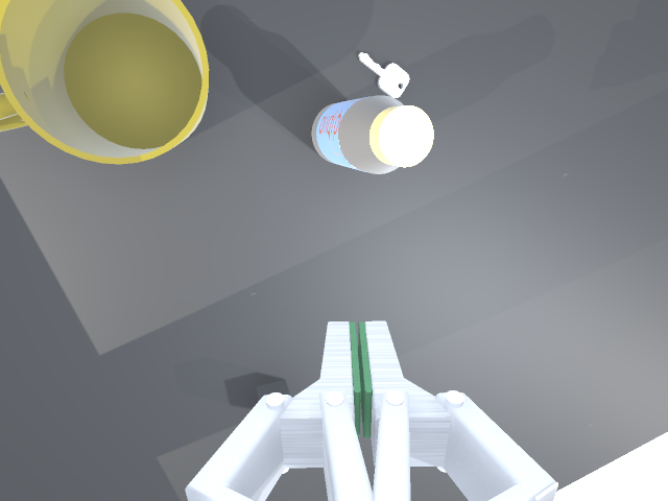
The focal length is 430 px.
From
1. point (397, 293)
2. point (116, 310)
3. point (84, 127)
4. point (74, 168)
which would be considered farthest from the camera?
point (397, 293)

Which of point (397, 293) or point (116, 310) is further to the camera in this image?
point (397, 293)

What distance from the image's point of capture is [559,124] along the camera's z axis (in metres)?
0.373

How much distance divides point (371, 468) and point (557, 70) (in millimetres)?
391

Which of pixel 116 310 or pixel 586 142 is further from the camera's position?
pixel 586 142

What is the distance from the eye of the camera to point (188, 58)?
278mm

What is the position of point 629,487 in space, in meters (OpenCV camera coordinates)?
(1.333, 1.070, 1.955)

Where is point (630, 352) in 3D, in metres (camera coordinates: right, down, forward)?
(0.324, 0.111, 0.473)

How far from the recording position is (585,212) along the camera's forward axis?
0.405m

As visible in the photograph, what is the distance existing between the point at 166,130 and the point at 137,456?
254mm

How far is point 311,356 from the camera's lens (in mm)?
365

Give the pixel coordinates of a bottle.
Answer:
(373,134)

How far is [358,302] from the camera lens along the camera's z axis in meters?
0.363

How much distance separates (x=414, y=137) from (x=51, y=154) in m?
0.226

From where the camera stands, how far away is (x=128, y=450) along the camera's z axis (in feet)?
1.119

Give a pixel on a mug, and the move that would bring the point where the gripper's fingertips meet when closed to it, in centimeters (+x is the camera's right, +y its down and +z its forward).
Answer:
(102,75), offset (-15.0, -13.9, 12.0)

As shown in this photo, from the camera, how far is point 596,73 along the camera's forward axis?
36.9cm

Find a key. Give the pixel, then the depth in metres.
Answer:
(387,76), 0.317 metres

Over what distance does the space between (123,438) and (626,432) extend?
538 millimetres

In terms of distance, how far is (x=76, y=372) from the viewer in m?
0.314
